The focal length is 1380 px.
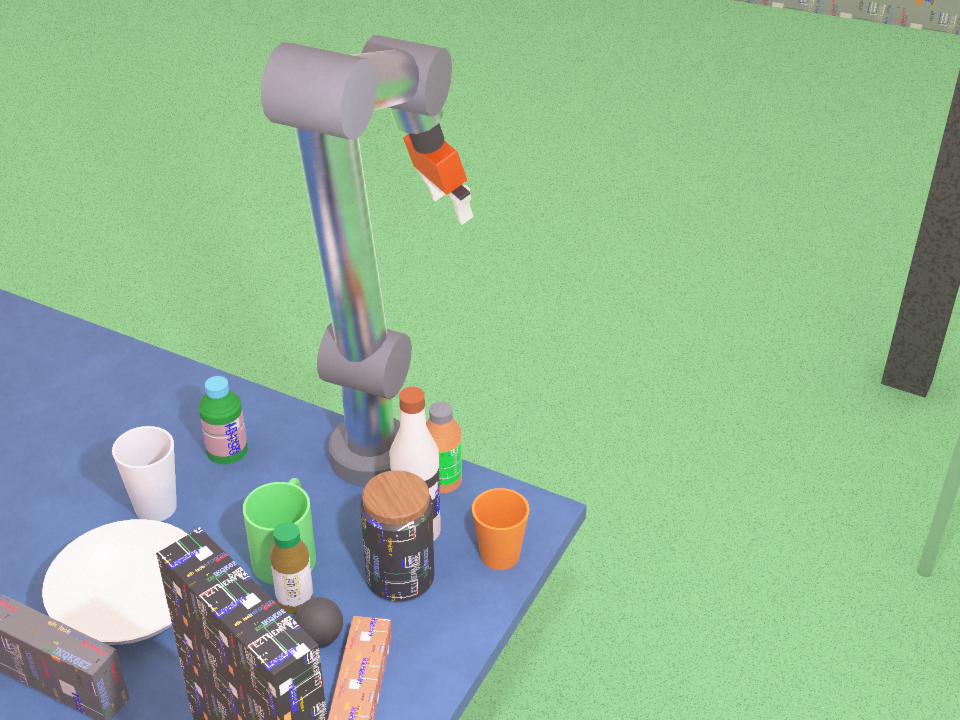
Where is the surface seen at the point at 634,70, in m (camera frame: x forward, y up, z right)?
(4.252, 0.889, 0.475)

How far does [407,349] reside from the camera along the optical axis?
5.796ft

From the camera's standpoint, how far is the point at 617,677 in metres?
2.520

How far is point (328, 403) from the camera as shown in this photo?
3.086 metres

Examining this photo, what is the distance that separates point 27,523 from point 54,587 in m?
0.158

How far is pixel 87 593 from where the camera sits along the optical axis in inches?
66.50

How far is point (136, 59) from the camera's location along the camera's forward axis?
4.300 m

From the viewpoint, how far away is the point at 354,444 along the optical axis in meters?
1.825

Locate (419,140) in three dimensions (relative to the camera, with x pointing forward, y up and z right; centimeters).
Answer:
(179.8, 28.5, -7.9)

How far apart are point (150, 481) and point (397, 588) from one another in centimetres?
34.2

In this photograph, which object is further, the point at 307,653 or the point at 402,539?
the point at 402,539

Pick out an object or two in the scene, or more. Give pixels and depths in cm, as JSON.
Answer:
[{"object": "cup", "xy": [150, 480], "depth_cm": 172.9}]

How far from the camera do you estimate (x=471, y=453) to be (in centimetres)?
296.5

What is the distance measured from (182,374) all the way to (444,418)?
1.526ft

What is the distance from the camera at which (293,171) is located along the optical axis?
3.813 meters

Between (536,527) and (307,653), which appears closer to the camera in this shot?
(307,653)

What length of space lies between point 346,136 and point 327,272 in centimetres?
22.8

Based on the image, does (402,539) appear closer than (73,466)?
Yes
